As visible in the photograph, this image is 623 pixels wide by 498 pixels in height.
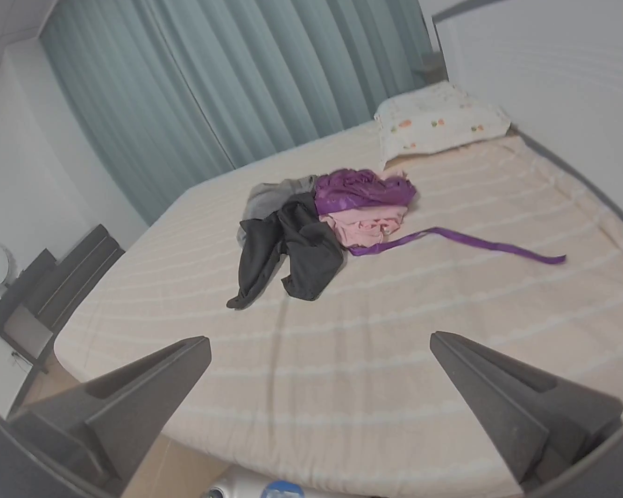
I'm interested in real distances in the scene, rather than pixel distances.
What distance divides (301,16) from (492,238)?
64.02 inches

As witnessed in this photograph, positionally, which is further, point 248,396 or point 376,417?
point 248,396

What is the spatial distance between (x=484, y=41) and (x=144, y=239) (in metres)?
1.87

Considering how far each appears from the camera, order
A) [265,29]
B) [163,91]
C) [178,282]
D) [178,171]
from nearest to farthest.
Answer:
[178,282]
[265,29]
[163,91]
[178,171]

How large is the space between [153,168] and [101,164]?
33.09 inches

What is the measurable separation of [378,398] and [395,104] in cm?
114.0

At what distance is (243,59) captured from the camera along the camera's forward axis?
1320 mm

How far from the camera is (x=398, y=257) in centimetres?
46.1

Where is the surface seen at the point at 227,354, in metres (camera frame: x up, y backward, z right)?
(-0.213, -0.457, -0.167)

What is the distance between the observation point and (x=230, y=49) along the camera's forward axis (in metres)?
1.28

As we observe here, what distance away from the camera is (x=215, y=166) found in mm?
1966

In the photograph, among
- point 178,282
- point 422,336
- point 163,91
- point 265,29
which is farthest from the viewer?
point 163,91

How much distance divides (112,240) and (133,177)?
755 mm

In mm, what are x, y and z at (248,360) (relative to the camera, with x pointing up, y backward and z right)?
(-209, -428, -117)

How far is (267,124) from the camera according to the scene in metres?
1.64

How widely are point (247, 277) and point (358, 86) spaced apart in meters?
1.45

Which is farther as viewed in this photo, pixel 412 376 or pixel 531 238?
pixel 531 238

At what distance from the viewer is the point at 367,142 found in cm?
99.0

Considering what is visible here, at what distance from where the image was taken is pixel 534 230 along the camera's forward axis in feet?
1.14

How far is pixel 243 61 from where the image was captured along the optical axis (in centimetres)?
133.3

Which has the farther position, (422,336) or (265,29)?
(265,29)

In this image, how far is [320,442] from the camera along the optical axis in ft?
0.93

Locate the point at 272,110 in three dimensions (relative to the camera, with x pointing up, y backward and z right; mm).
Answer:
(990, -1556, -283)
